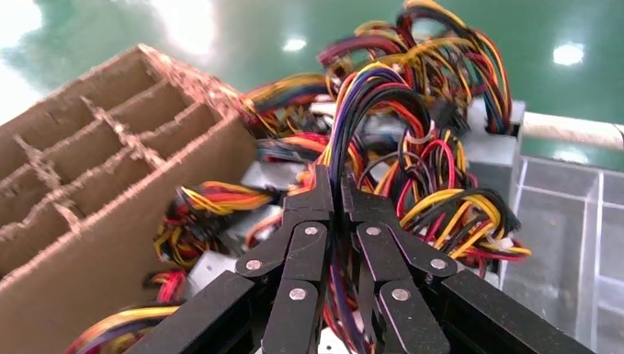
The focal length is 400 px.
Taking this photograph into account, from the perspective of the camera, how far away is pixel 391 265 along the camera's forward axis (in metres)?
0.100

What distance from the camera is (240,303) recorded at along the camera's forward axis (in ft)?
0.297

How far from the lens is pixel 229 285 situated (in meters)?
0.094

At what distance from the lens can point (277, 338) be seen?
0.253 feet

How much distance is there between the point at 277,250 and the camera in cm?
10.8

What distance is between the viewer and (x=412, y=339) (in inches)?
3.02

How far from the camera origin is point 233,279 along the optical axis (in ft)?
0.314

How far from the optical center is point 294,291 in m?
0.091

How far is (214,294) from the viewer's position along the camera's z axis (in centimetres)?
9.1
